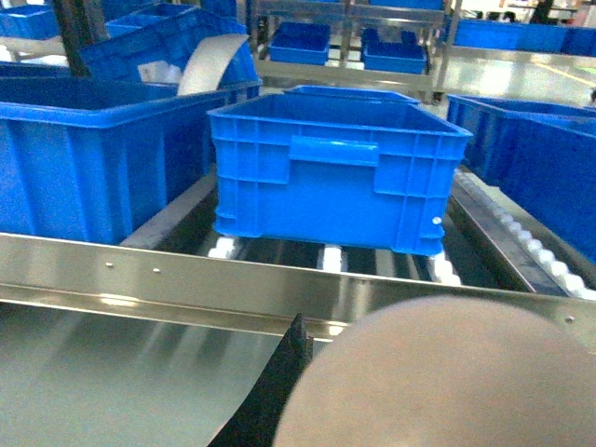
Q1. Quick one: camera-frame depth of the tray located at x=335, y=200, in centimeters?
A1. Approx. 48.6cm

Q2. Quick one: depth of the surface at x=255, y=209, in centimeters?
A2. Approx. 49.8cm

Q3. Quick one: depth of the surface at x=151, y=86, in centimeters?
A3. Approx. 77.9cm

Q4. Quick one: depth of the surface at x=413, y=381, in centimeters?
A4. Approx. 6.8cm

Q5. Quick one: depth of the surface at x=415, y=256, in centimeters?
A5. Approx. 52.1cm

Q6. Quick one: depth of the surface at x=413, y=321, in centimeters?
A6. Approx. 8.0cm

